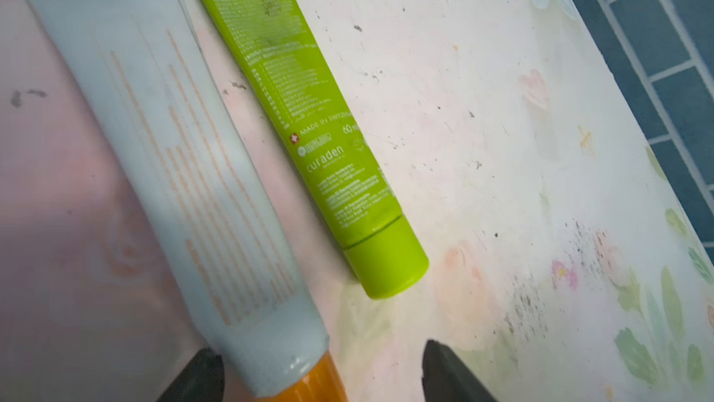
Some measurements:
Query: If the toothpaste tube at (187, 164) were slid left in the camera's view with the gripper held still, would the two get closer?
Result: no
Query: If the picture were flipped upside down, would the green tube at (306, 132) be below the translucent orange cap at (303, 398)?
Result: yes
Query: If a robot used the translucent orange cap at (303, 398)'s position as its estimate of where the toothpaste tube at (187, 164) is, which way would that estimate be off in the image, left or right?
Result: right
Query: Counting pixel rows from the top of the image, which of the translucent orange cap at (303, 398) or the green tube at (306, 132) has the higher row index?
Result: the translucent orange cap
